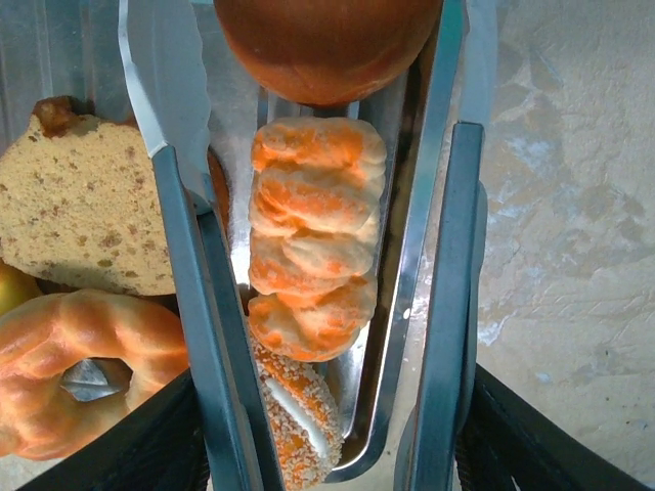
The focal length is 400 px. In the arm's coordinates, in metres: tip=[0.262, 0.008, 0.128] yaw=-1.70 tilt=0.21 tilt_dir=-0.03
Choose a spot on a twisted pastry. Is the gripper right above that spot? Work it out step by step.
Twisted pastry: pixel (312, 235)
Where the gripper would land: (338, 270)
Gap right in the picture ~ -0.011 m
Gap up in the picture ~ 0.014 m
Picture right, in the arm's axes = (cos(yaw), sin(yaw)) = (cos(-1.70), sin(-1.70)) = (-0.129, -0.992)
Picture up, in the arm's axes = (-sin(yaw), cos(yaw)) = (0.992, -0.129)
Move = gap right * picture right + gap up * picture up = -0.011 * (-0.129, -0.992) + 0.014 * (0.992, -0.129) = (0.015, 0.009) m
Target = tip + move = (0.262, 0.008) + (0.015, 0.009) = (0.277, 0.017) m
Length of the move = sqrt(0.015**2 + 0.009**2) = 0.017 m
Lined up (within 0.02 m)? 0.017 < 0.02, so yes
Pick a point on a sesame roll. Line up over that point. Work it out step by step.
Sesame roll: pixel (298, 410)
Where the gripper would land: (338, 270)
Gap right in the picture ~ -0.021 m
Gap up in the picture ~ -0.072 m
Picture right, in the arm's axes = (cos(yaw), sin(yaw)) = (cos(-1.70), sin(-1.70)) = (-0.129, -0.992)
Picture up, in the arm's axes = (-sin(yaw), cos(yaw)) = (0.992, -0.129)
Move = gap right * picture right + gap up * picture up = -0.021 * (-0.129, -0.992) + (-0.072) * (0.992, -0.129) = (-0.069, 0.030) m
Target = tip + move = (0.262, 0.008) + (-0.069, 0.030) = (0.193, 0.038) m
Length of the move = sqrt((-0.069)**2 + 0.030**2) = 0.075 m
Lined up before moving (within 0.02 m)? 0.075 >= 0.02, so no
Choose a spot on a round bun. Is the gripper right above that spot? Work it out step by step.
Round bun: pixel (328, 42)
Where the gripper would land: (338, 270)
Gap right in the picture ~ -0.003 m
Gap up in the picture ~ 0.088 m
Picture right, in the arm's axes = (cos(yaw), sin(yaw)) = (cos(-1.70), sin(-1.70)) = (-0.129, -0.992)
Picture up, in the arm's axes = (-sin(yaw), cos(yaw)) = (0.992, -0.129)
Move = gap right * picture right + gap up * picture up = -0.003 * (-0.129, -0.992) + 0.088 * (0.992, -0.129) = (0.088, -0.008) m
Target = tip + move = (0.262, 0.008) + (0.088, -0.008) = (0.350, 0.000) m
Length of the move = sqrt(0.088**2 + (-0.008)**2) = 0.088 m
Lined up (within 0.02 m)? 0.088 >= 0.02, so no
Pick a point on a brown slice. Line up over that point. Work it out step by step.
Brown slice: pixel (83, 210)
Where the gripper would land: (338, 270)
Gap right in the picture ~ -0.121 m
Gap up in the picture ~ 0.024 m
Picture right, in the arm's axes = (cos(yaw), sin(yaw)) = (cos(-1.70), sin(-1.70)) = (-0.129, -0.992)
Picture up, in the arm's axes = (-sin(yaw), cos(yaw)) = (0.992, -0.129)
Move = gap right * picture right + gap up * picture up = -0.121 * (-0.129, -0.992) + 0.024 * (0.992, -0.129) = (0.039, 0.117) m
Target = tip + move = (0.262, 0.008) + (0.039, 0.117) = (0.301, 0.125) m
Length of the move = sqrt(0.039**2 + 0.117**2) = 0.123 m
Lined up before moving (within 0.02 m)? 0.123 >= 0.02, so no
